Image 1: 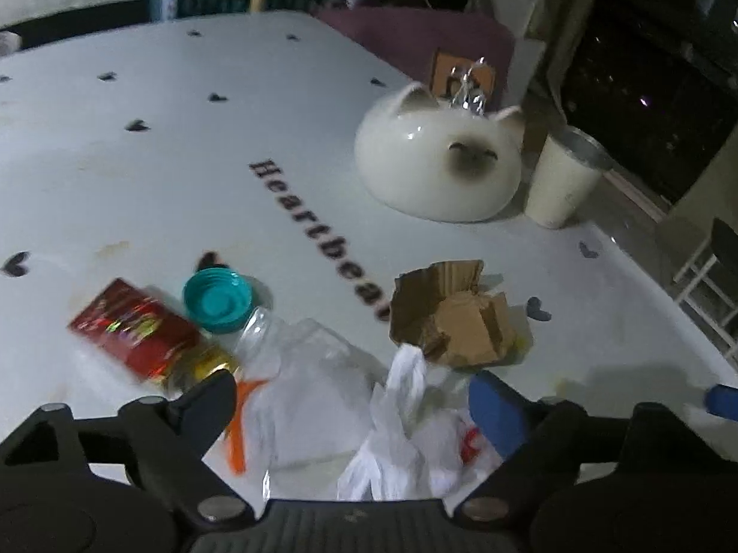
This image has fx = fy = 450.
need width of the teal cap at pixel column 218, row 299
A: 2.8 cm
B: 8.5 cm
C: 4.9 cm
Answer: C
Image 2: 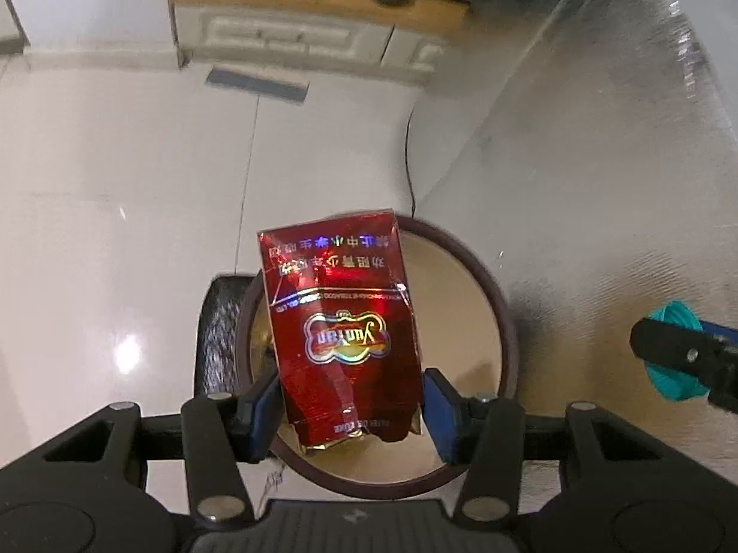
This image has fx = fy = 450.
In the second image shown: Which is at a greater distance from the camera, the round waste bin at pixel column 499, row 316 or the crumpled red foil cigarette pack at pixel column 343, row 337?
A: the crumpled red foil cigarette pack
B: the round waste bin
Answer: B
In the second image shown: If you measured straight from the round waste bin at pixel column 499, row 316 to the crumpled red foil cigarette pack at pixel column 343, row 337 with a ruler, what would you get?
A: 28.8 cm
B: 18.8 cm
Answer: A
